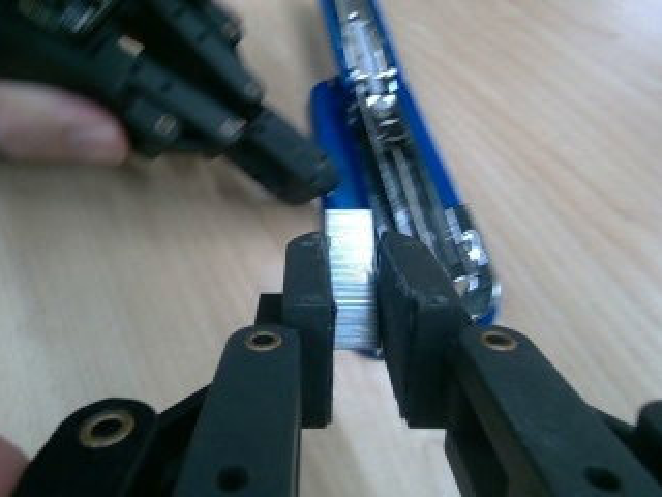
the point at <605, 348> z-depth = 173 mm
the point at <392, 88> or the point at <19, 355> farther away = The point at <392, 88>
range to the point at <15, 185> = 203 mm
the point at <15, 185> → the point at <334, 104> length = 154 mm
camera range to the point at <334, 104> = 214 mm
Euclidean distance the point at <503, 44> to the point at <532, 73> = 28 mm
